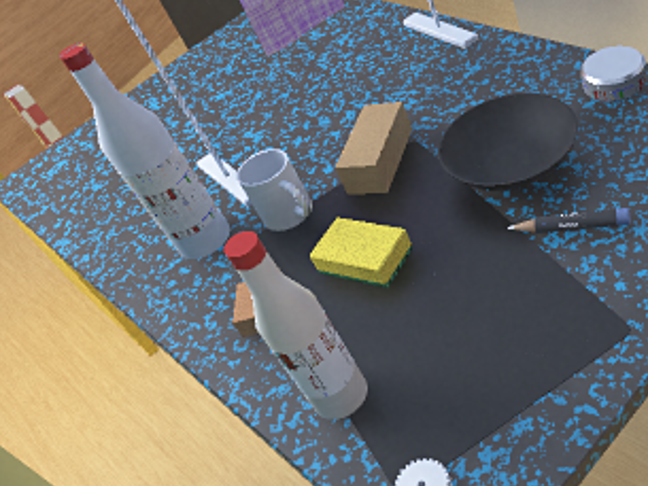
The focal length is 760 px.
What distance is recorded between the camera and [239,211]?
110.2 centimetres

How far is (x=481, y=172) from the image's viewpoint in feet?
3.141

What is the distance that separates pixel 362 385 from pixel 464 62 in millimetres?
594

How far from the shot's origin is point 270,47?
3.658ft

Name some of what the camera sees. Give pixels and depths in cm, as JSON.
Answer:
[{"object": "marker", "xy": [574, 221], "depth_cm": 82.3}, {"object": "can", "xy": [612, 73], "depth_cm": 95.3}, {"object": "bottle", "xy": [298, 332], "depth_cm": 69.4}]

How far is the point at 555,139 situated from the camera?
0.938 m

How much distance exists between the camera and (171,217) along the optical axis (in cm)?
101.0

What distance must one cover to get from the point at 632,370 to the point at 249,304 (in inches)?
17.32

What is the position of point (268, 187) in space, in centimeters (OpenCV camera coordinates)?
(-6.6, -7.0, 98.4)

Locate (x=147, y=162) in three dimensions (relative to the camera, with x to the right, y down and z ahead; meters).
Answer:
(-0.205, -0.096, 0.956)

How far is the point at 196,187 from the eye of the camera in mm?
1014

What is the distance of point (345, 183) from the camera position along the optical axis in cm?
102.0

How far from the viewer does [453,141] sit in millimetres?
981
